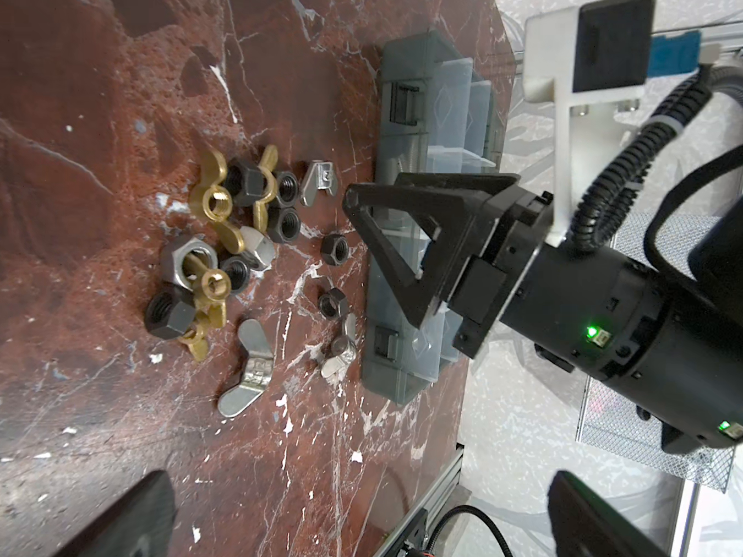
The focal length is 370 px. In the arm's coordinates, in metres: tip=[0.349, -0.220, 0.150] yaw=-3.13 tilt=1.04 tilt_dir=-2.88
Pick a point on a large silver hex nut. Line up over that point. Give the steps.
Large silver hex nut: at (258, 254)
Where the gripper would land: (100, 362)
Error right in the image ≈ 0.070 m
Error up in the image ≈ 0.036 m
Image right, in the arm's axes = (cos(yaw), sin(yaw)) = (cos(-3.13), sin(-3.13)) = (-1.000, -0.012)
Image up, in the arm's axes = (-sin(yaw), cos(yaw)) = (0.012, -1.000)
Move = error right × image right + error up × image up = 0.070 × (-1.000, -0.012) + 0.036 × (0.012, -1.000) = (-0.070, -0.037) m
New position = tip + move = (0.349, -0.220) + (-0.070, -0.037) = (0.279, -0.257) m
Length of the move = √((-0.070)² + (-0.037)²) = 0.079 m
Lined up already (within 0.02 m)? 0.079 ≥ 0.02, so no
